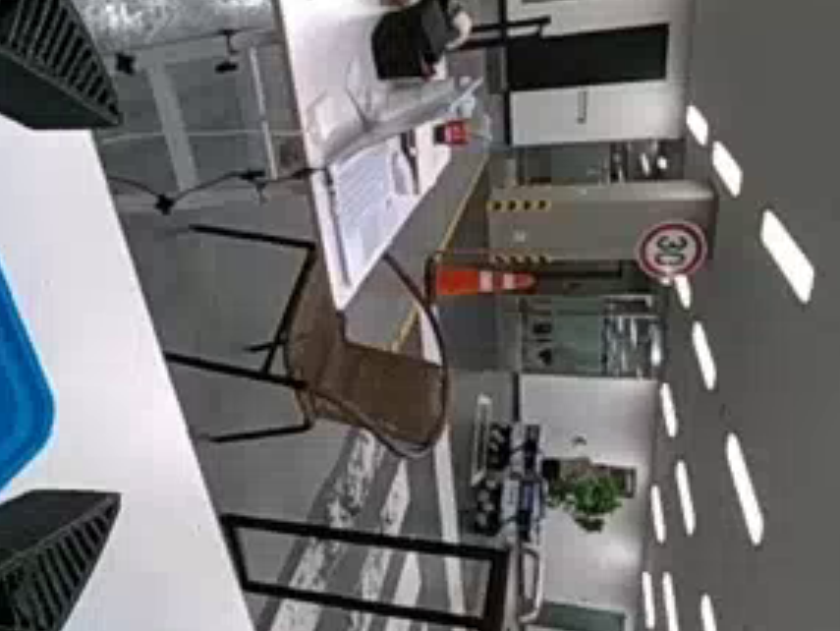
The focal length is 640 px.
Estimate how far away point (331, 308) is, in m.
1.925
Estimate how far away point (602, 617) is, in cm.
836.5
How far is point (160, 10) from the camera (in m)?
1.864
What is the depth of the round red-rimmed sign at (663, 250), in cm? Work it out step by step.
True size ≈ 47.3 cm
Edge pixels: (638, 250), (705, 250)
Size in pixels = 705 − 638 = 67 px
Depth = focal length × true size ÷ size in pixels = 640 × 47.3 ÷ 67 = 451.8 cm
